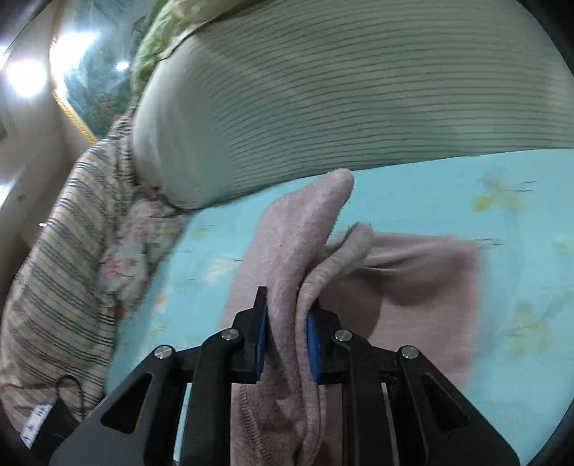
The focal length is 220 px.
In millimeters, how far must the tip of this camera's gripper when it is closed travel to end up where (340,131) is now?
242

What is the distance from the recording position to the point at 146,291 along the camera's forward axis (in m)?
0.596

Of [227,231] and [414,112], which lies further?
[227,231]

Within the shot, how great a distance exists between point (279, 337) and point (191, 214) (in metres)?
0.610

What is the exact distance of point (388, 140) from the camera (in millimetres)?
249

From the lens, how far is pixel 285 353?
0.091m

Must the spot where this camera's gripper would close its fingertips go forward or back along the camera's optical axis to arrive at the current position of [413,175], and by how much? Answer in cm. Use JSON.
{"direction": "forward", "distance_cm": 8.2}

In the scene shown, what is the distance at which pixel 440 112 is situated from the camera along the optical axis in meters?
0.185

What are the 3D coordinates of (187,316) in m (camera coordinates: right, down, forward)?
(-0.181, 0.150, 0.368)

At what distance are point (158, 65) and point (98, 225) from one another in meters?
0.521

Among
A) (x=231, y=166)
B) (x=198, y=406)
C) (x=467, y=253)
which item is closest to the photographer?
(x=198, y=406)

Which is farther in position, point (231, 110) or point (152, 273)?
point (152, 273)

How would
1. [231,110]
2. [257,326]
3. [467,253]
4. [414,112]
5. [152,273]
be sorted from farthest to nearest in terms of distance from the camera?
[152,273], [231,110], [414,112], [467,253], [257,326]

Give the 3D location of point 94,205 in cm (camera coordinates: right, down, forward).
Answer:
(-61.6, -9.9, 51.9)

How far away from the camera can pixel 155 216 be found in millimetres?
623

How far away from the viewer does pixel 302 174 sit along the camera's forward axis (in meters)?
0.356

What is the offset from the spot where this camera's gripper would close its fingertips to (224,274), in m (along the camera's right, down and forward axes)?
(-0.099, 0.027, 0.225)

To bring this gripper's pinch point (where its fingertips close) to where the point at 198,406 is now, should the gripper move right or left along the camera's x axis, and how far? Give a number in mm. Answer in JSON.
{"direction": "left", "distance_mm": 25}

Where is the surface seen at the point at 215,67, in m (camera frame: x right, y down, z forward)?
(-0.100, -0.247, 0.243)

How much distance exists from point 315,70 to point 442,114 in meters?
0.167

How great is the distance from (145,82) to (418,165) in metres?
0.602

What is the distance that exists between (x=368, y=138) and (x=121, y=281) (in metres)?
0.746

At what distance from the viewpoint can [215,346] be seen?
70mm

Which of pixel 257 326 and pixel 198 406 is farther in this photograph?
pixel 257 326

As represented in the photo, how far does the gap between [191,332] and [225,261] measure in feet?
0.465

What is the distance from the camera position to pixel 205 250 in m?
0.444

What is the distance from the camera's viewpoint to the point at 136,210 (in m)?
0.603
